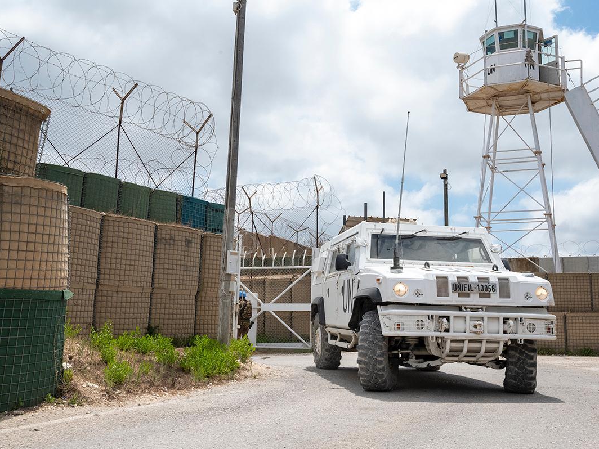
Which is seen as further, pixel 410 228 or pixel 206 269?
pixel 206 269

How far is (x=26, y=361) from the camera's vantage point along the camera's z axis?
5409 millimetres

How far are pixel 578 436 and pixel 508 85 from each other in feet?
52.0

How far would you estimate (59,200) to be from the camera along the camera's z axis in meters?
5.85

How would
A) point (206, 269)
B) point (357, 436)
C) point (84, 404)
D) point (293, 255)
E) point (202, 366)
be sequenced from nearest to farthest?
point (357, 436) → point (84, 404) → point (202, 366) → point (206, 269) → point (293, 255)

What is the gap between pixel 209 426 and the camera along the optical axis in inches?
202

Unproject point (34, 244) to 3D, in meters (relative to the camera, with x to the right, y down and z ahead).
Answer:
(-2.46, 0.19, 5.51)

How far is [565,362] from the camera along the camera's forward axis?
518 inches

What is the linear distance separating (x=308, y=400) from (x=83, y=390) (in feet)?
7.86

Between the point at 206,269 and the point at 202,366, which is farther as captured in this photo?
the point at 206,269

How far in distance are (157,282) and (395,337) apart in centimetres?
458

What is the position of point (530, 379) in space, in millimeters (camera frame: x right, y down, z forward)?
(2775, 1863, 7146)

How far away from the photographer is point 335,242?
9.91m

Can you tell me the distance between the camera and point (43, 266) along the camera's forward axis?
5.59 m

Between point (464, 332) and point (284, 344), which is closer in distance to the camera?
point (464, 332)

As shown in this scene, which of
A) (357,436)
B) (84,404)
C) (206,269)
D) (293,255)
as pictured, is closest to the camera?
(357,436)

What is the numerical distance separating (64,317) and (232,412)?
76.5 inches

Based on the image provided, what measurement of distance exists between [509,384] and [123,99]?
724cm

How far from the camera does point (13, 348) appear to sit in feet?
17.4

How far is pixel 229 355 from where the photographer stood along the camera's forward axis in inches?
336

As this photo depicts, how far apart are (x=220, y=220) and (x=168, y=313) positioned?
2609 mm

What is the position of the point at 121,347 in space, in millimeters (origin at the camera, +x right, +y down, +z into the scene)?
(-2393, 1653, 7984)

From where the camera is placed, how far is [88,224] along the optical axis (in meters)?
8.78
